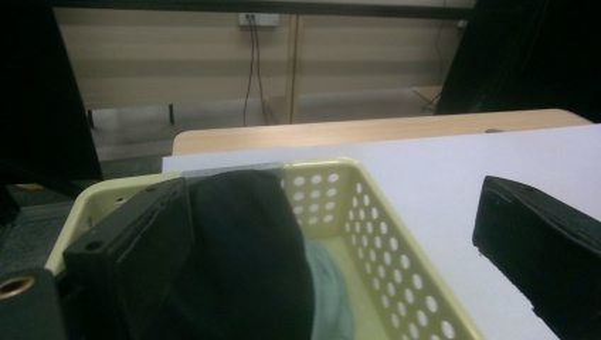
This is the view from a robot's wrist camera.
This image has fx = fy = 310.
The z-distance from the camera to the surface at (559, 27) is 117.1 centimeters.
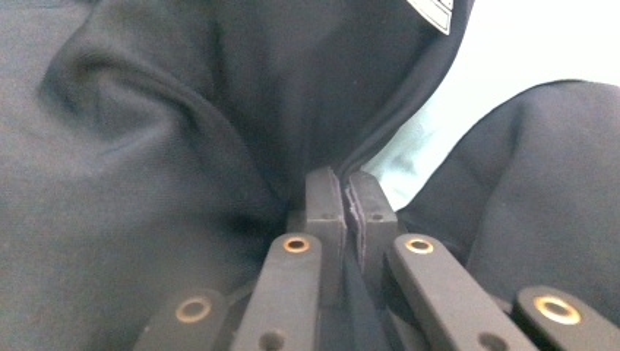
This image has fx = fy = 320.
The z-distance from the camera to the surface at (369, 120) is 14.4 centimeters.
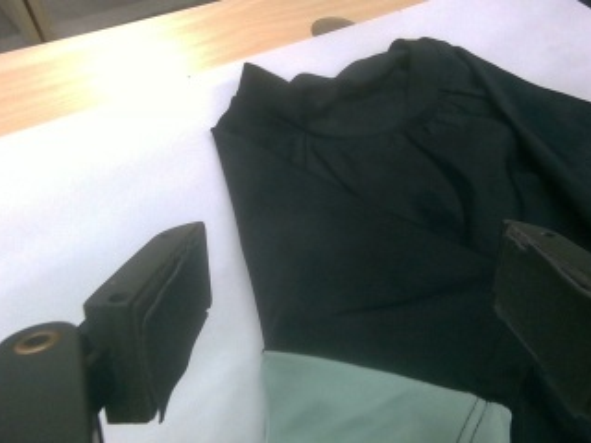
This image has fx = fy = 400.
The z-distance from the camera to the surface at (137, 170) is 21.4 centimeters.
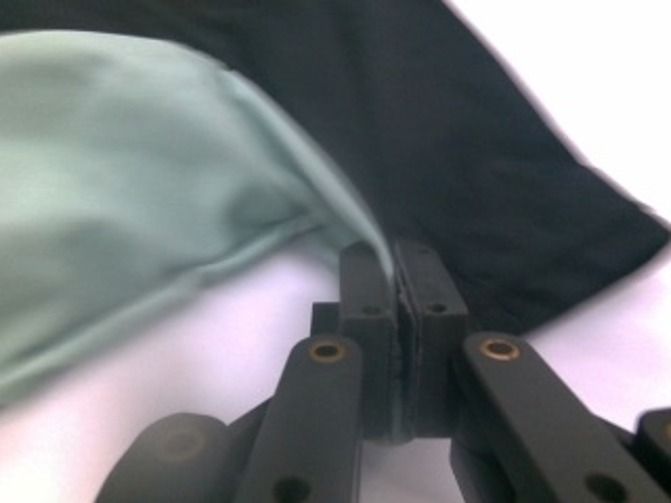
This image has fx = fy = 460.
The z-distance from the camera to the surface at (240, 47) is 13.9 centimeters.
